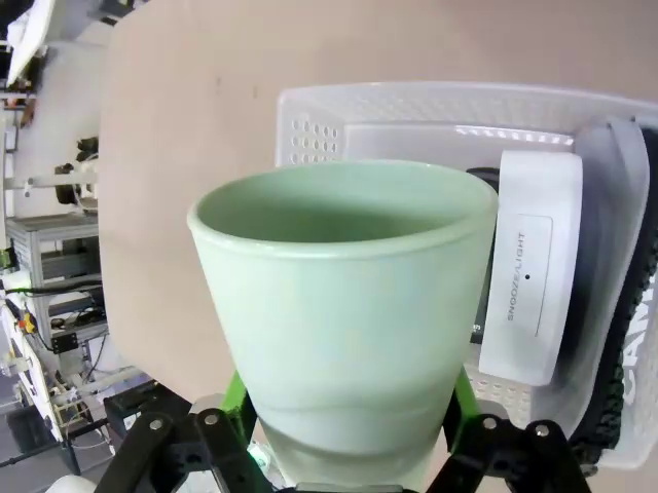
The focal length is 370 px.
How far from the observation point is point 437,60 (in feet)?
0.792

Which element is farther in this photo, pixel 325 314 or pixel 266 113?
pixel 266 113

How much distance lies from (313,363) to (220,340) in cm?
43.9

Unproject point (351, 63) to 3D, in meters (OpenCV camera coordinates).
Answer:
(0.024, -0.163, 0.285)

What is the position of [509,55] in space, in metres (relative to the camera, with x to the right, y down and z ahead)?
(0.128, -0.139, 0.209)

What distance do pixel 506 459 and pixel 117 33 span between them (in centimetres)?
78.8

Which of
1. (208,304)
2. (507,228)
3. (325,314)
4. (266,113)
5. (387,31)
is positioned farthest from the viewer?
(208,304)

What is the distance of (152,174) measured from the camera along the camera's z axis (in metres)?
0.513

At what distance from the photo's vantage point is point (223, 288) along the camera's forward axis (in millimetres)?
77

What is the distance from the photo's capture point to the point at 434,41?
23.9 centimetres

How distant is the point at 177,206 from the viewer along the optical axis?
485 millimetres

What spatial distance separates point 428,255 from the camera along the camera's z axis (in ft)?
0.208

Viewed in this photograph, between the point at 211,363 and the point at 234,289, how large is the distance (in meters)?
0.482

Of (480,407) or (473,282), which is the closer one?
(473,282)

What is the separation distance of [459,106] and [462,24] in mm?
76

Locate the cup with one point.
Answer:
(344, 318)

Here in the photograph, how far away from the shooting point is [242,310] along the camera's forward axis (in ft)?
0.249

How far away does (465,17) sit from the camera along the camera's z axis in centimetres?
21.9
